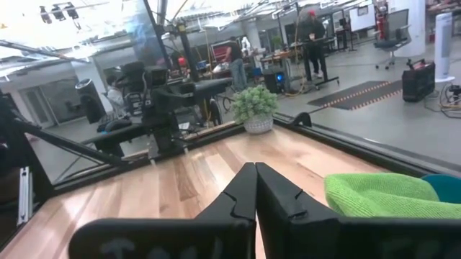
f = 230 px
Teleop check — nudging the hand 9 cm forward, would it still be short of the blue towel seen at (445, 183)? yes
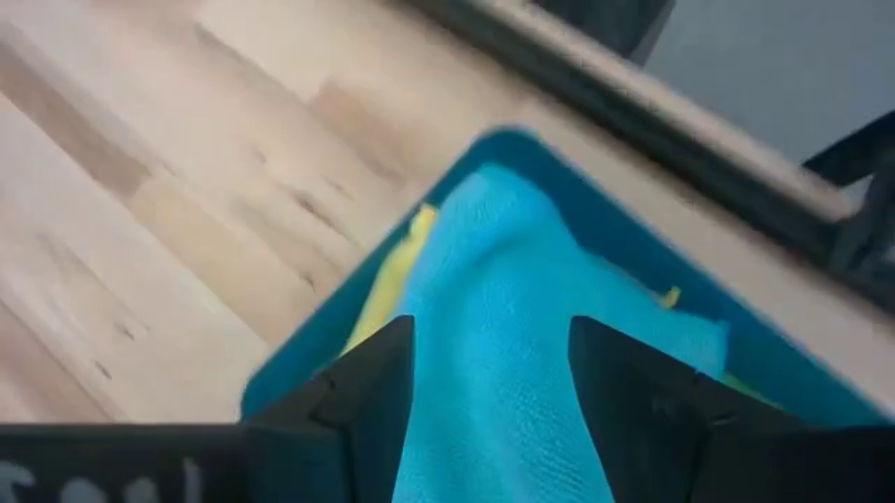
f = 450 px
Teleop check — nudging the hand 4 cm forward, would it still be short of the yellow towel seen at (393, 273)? yes
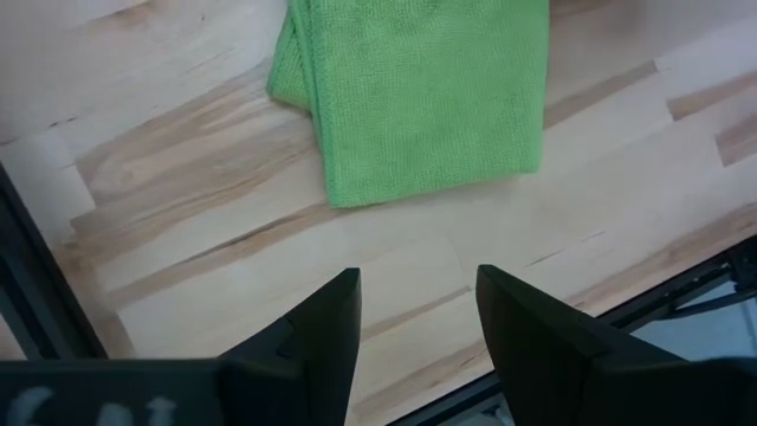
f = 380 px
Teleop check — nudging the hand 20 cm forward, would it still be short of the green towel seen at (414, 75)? no
